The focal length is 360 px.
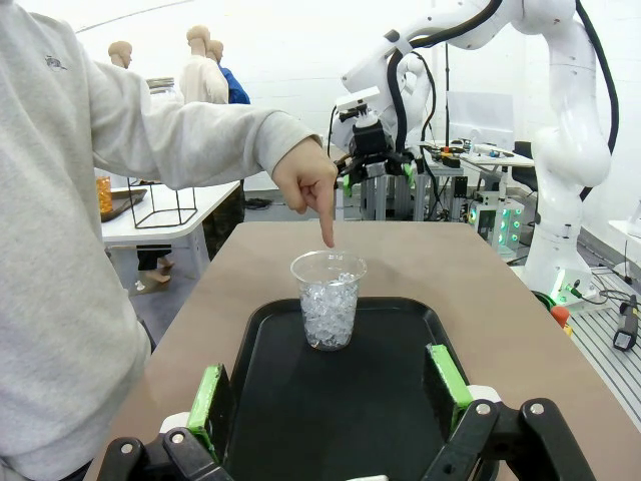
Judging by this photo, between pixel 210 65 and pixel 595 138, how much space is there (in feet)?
7.049

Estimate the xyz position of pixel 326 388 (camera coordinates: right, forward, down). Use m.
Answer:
(0.005, 0.389, 0.160)

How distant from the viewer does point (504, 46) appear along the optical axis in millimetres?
3389

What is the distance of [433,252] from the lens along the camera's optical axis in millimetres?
725

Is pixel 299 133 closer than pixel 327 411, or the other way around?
pixel 327 411

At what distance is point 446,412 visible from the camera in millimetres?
110

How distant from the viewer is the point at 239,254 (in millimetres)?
729

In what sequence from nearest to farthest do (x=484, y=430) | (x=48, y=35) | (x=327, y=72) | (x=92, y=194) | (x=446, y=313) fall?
1. (x=484, y=430)
2. (x=48, y=35)
3. (x=92, y=194)
4. (x=446, y=313)
5. (x=327, y=72)

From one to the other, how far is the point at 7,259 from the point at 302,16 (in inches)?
155.78

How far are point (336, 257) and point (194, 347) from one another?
22.6cm

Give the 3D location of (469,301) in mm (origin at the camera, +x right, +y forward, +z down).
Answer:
(239, 550, 88)

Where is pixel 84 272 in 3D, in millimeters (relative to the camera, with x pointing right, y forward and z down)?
(-275, 358, 29)

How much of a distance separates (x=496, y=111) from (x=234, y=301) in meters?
2.107

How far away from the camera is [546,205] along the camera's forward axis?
689mm

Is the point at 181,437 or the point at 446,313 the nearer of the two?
the point at 181,437

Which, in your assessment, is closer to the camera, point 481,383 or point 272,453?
point 272,453

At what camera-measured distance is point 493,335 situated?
464mm

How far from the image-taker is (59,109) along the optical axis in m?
0.317

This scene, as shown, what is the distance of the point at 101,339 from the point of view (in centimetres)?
37.3

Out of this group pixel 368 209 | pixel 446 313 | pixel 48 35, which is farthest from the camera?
pixel 368 209

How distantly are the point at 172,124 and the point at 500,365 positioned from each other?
1.764 feet

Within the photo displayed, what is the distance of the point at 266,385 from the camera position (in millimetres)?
395

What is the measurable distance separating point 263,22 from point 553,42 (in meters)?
3.632
